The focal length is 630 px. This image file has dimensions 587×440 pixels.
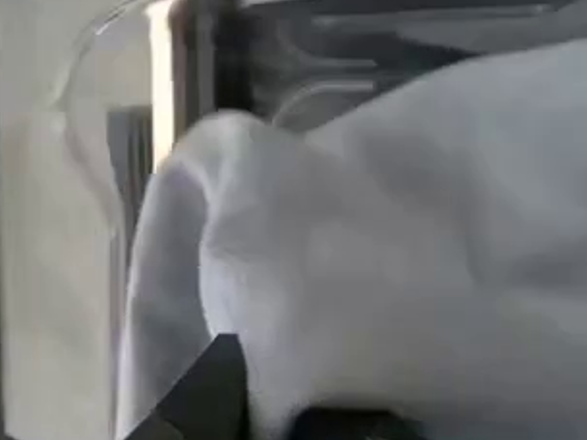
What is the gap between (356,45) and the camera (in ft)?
0.726

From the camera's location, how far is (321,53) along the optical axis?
0.229 metres

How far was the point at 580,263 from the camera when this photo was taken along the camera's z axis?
0.127 metres

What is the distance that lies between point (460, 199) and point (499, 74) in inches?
1.37

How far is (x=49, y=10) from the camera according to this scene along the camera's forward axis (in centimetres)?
130.3

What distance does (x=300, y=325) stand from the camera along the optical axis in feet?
0.322

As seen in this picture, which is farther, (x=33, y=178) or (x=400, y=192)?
(x=33, y=178)

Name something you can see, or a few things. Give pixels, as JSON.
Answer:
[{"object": "white cloth", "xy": [497, 244]}]

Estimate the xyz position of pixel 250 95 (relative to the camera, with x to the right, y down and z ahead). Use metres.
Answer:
(-0.017, -0.048, 0.244)

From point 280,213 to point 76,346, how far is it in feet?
4.586

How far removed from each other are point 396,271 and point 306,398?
4.0cm

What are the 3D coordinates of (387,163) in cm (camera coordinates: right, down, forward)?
(1.8, -1.1, 12.8)

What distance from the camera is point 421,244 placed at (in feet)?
0.396

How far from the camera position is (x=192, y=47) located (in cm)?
23.5

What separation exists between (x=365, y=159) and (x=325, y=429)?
0.067m

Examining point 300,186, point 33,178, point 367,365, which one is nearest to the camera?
point 367,365

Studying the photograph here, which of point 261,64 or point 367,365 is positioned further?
point 261,64

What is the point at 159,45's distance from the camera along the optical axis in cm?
24.2
